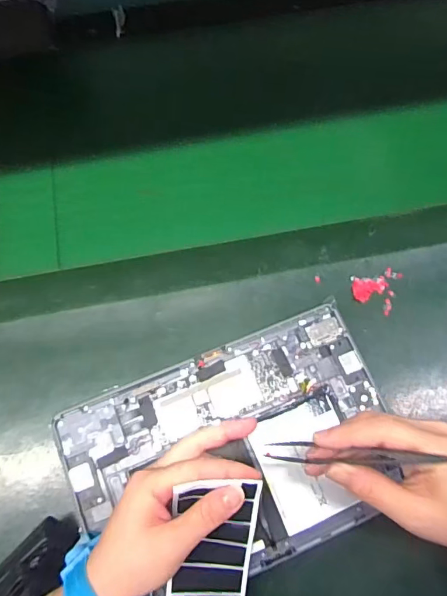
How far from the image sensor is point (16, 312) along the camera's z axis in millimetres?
431

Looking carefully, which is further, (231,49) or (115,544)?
(231,49)

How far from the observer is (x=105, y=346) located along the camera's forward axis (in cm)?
41.9

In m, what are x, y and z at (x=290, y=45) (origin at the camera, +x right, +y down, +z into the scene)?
(0.088, -0.333, 0.608)

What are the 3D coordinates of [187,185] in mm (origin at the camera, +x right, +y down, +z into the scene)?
(-37, -113, 466)

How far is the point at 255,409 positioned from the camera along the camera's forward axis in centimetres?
37.9

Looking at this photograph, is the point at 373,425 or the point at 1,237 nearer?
the point at 373,425

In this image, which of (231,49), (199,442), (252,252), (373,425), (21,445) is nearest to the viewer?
(373,425)

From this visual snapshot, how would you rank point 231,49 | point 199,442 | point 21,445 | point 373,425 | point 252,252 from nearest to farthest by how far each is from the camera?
1. point 373,425
2. point 199,442
3. point 21,445
4. point 252,252
5. point 231,49

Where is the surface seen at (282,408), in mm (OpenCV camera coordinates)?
(48, 91, 381)

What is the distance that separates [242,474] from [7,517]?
217mm

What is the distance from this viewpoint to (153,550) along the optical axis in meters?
0.280

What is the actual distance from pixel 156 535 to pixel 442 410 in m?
0.266

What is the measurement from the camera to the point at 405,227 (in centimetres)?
45.3

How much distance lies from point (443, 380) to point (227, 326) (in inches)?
7.77

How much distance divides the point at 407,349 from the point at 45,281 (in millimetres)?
345

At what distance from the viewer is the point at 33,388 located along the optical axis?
16.00 inches

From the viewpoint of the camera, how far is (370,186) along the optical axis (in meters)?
0.478

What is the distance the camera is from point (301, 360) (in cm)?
39.1

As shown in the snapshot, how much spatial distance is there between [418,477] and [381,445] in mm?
31

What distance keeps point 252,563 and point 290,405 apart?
0.392ft

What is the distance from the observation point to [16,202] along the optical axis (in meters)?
0.474

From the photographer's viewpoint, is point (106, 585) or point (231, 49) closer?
point (106, 585)
